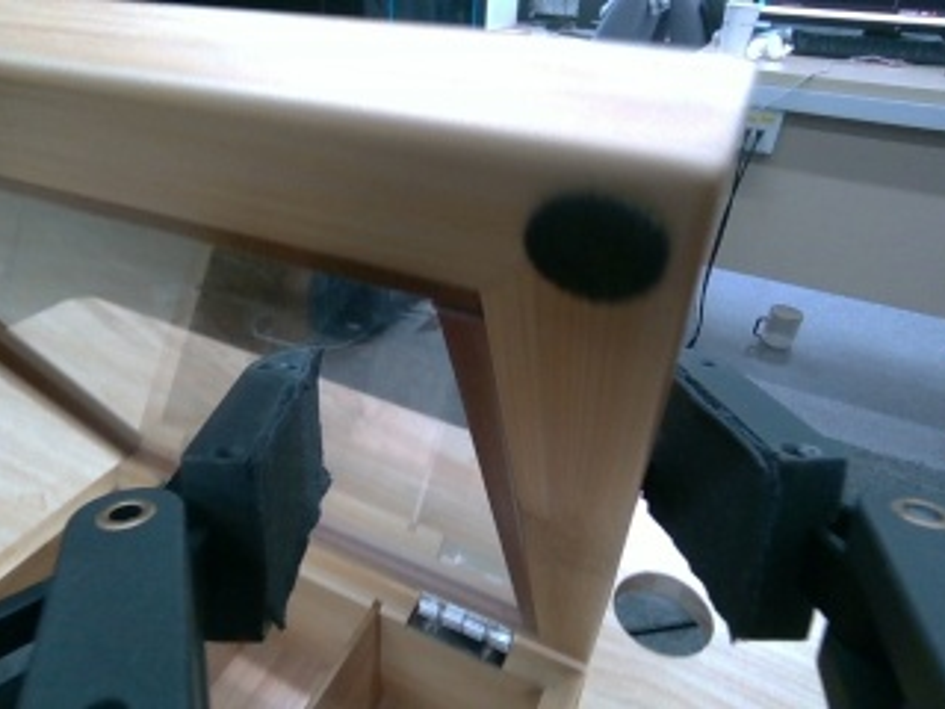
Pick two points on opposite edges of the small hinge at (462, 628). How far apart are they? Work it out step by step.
True span ≈ 3.8 cm
Edges: (413, 606), (510, 650)
Span in pixels = √((510 - 413)² + (650 - 606)²) = 107 px
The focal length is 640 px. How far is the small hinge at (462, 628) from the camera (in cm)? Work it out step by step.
Depth = focal length × true span / span in pixels = 640 × 3.8 / 107 = 22.7 cm
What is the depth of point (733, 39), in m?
1.441
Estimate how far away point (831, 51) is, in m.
1.395
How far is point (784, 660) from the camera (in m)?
0.308
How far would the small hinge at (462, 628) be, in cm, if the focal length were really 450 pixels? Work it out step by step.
Depth = focal length × true span / span in pixels = 450 × 3.8 / 107 = 16.0 cm
